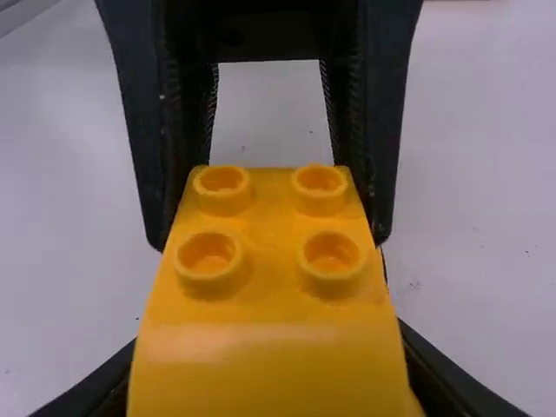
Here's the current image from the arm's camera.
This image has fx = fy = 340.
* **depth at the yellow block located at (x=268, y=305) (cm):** 5.8
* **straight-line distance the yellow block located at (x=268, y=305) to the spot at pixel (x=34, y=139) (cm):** 19.6
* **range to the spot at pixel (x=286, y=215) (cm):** 7.3
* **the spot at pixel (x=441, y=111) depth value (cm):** 19.6
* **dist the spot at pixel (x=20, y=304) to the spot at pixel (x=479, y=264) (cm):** 16.2
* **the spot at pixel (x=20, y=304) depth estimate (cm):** 11.6
